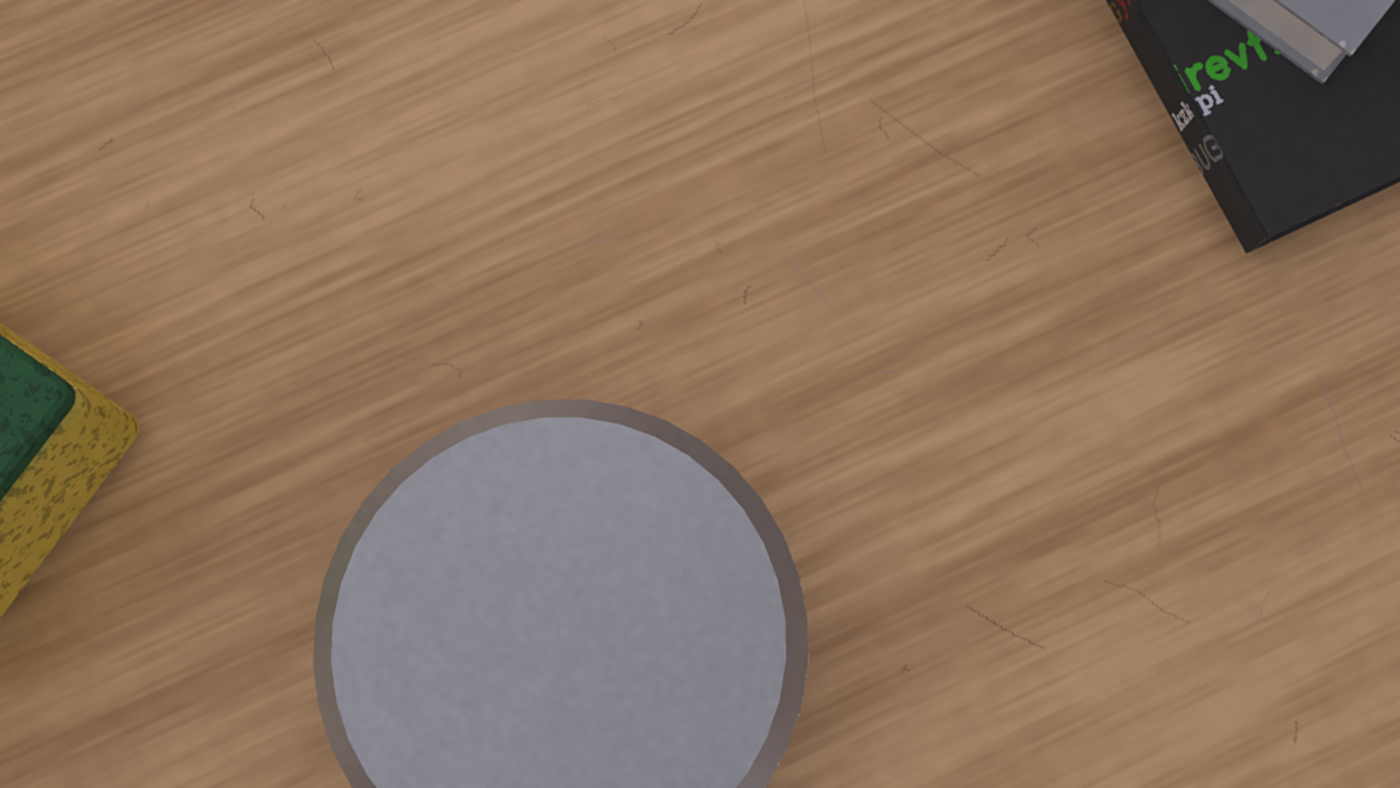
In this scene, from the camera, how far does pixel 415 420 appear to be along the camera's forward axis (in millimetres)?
311

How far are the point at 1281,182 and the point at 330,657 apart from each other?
7.86 inches

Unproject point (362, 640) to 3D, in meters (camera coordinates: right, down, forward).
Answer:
(-0.057, 0.042, 0.268)

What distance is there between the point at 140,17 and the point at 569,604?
0.158 m

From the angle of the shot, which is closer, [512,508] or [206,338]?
[512,508]

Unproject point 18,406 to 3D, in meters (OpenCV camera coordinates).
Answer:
(-0.117, 0.002, 0.272)

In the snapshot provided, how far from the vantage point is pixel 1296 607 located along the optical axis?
304 millimetres

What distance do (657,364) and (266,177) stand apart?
0.088m

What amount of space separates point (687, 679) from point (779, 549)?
2.7 cm

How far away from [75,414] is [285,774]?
7.7 cm

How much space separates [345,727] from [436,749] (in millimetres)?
16

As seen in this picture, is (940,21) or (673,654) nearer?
(673,654)

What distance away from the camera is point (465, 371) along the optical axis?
31.3 cm

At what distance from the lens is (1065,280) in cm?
31.7

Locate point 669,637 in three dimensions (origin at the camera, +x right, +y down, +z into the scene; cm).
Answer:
(-0.5, 4.1, 26.8)

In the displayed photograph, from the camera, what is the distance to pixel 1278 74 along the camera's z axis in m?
0.313

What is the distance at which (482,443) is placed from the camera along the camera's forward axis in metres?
0.275

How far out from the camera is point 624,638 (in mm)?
268

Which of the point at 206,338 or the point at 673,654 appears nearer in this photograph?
the point at 673,654

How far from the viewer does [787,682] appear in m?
0.268

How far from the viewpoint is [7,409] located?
0.272 meters
